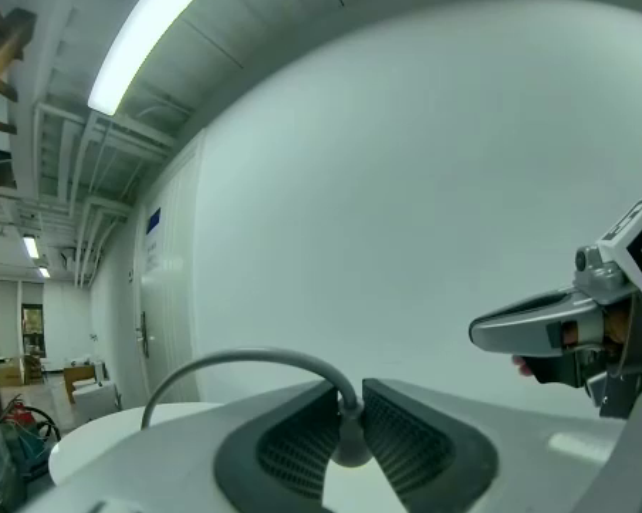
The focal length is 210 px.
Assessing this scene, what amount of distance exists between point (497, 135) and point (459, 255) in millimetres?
310

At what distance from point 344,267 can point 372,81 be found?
586 millimetres

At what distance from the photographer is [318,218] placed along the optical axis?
58.9 centimetres

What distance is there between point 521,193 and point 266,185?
727 mm

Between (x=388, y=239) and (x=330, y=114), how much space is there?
0.458 meters

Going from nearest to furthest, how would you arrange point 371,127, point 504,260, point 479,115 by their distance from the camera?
point 504,260 < point 479,115 < point 371,127

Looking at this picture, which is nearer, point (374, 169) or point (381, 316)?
point (381, 316)

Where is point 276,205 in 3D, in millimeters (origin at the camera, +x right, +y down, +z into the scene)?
(-144, -164, 682)

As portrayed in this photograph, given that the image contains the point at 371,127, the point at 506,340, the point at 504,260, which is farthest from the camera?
the point at 371,127

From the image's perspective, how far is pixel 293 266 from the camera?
2.009 ft

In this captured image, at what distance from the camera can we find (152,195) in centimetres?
142.3

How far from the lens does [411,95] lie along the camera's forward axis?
49.4 centimetres

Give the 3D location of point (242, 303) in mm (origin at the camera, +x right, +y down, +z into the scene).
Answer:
(-269, 156, 705)

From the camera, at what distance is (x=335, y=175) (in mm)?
581

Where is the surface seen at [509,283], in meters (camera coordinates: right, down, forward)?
(0.376, 0.049, 0.334)

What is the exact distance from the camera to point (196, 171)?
1.026 meters

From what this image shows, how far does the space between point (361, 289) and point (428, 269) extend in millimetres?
161

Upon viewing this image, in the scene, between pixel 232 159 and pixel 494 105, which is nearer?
pixel 494 105

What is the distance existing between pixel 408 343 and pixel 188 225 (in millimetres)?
1071

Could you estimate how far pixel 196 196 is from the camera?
983mm

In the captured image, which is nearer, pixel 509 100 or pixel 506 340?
pixel 506 340

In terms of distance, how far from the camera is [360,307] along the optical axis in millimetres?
493

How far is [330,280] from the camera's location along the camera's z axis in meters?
0.545
